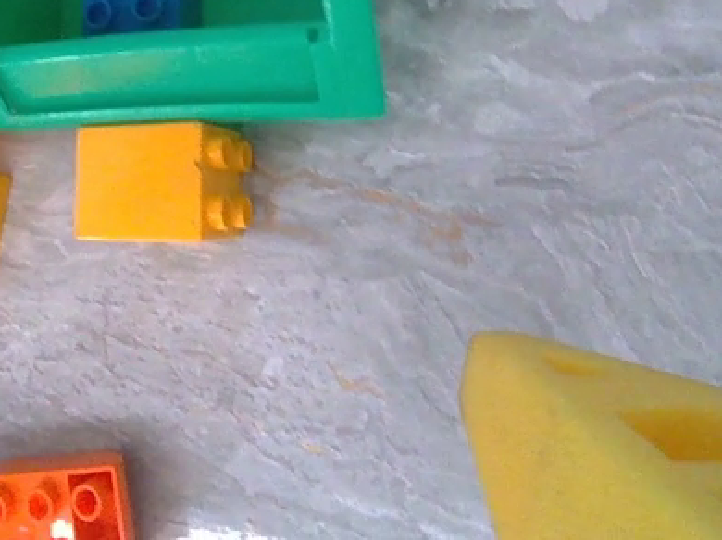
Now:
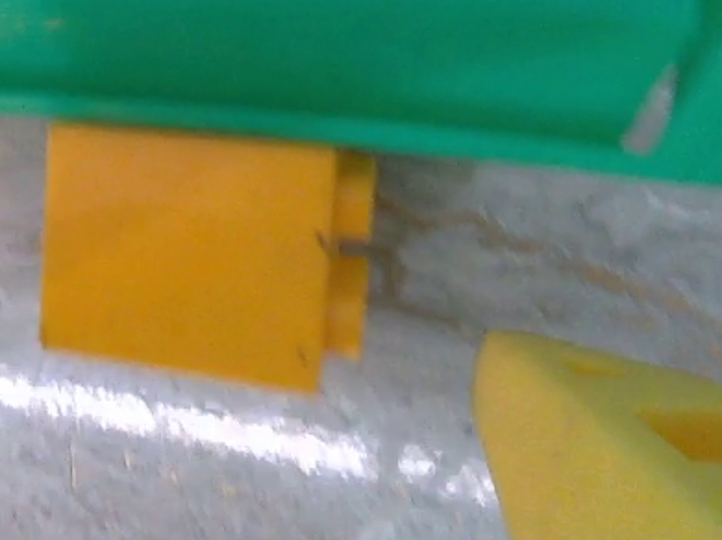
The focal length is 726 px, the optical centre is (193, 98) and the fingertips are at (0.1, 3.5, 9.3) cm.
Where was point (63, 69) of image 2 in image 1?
[81, 97]
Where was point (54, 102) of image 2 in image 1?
[79, 116]
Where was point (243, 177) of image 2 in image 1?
[162, 139]
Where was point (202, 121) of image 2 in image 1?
[142, 114]
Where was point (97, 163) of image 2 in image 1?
[99, 144]
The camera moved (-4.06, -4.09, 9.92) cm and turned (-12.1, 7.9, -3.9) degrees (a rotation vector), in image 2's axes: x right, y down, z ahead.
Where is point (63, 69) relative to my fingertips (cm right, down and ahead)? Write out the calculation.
Same point in image 1: (81, 97)
Lens distortion: small
Without the rotation = (81, 97) rotated by (12.1, -7.9, 3.9) degrees = (-23, -73)
Parallax in y = -73 - 69 = -142 px
Pixels from centre = -73 - 98 = -171 px
Depth = (focal length * move down - pixels from centre * move ahead) / parallax = (726 * (-4.09) - (-171) * 9.92) / (-142) = (-2969.34 - (-1696.32)) / (-142) = -1273.02 / (-142) = 9.0 cm
Right of the camera = (x - centre x) * depth / focal length = (63 - 193) * 9.0 / 726 = -1.6 cm
Down from the camera = (y - centre y) * depth / focal length = (69 - 98) * 9.0 / 726 = -0.4 cm
Offset = (right, down, depth) - fingertips = (-1.6, -0.4, 9.0) - (0.1, 3.5, 9.3) = (-1.7, -3.9, -0.3) cm
If I closed now, would that point be between the fingertips? no
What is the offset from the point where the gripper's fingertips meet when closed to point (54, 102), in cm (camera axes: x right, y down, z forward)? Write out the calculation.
Same point in image 1: (79, 116)
Lens distortion: small
Without the rotation = (79, 116) rotated by (12.1, -7.9, 3.9) degrees = (-26, -53)
Parallax in y = -53 - 102 = -155 px
Pixels from centre = -53 - 98 = -151 px
Depth = (focal length * move down - pixels from centre * move ahead) / parallax = (726 * (-4.09) - (-151) * 9.92) / (-155) = (-2969.34 - (-1497.92)) / (-155) = -1471.42 / (-155) = 9.5 cm
Right of the camera = (x - centre x) * depth / focal length = (54 - 193) * 9.5 / 726 = -1.8 cm
Down from the camera = (y - centre y) * depth / focal length = (102 - 98) * 9.5 / 726 = 0.1 cm
Offset = (right, down, depth) - fingertips = (-1.8, 0.1, 9.5) - (0.1, 3.5, 9.3) = (-1.9, -3.4, 0.2) cm
If I closed now, would that point be between the fingertips? no
